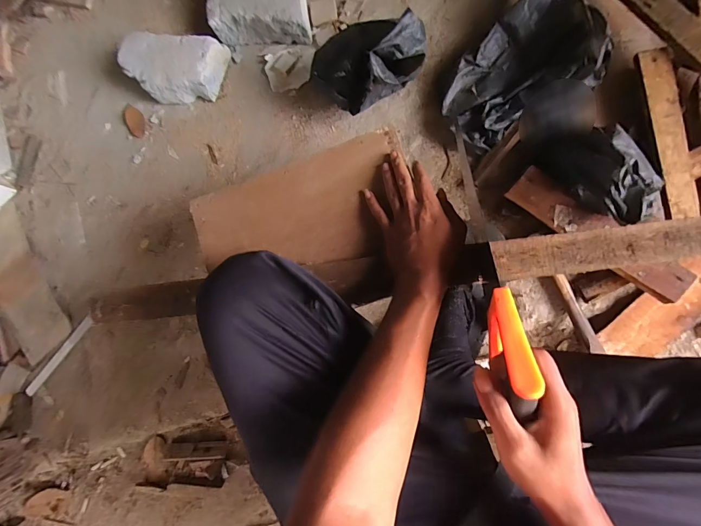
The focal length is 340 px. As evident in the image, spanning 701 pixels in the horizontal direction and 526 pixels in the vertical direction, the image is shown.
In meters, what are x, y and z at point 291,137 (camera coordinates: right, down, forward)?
(-0.124, -0.264, 0.715)

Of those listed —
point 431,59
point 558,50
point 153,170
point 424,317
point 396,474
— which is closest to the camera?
point 396,474

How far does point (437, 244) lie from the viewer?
389mm

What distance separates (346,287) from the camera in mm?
439

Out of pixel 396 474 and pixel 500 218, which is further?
pixel 500 218

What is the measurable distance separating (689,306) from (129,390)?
42.92 inches

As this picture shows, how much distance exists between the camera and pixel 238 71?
0.740 m

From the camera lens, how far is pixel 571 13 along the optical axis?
0.583 meters

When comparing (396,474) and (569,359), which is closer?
(396,474)

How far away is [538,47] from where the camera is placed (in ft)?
1.982

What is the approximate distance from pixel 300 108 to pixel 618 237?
1.977 feet

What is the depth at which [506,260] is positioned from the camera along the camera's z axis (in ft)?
1.365

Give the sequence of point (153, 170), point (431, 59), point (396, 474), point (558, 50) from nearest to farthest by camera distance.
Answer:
1. point (396, 474)
2. point (558, 50)
3. point (431, 59)
4. point (153, 170)

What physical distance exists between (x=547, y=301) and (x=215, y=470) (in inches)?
29.66

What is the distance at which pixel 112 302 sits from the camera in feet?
1.623

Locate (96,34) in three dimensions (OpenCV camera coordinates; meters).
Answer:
(-0.589, -0.529, 0.788)

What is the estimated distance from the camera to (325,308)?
36.2cm

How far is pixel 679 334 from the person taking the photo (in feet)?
1.984

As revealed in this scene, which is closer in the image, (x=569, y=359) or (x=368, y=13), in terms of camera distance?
(x=569, y=359)

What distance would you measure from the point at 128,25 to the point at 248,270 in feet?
2.704

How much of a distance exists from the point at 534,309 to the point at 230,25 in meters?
0.829

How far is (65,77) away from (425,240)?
952 millimetres

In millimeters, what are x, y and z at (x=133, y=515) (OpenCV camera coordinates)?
(-486, 565, 763)
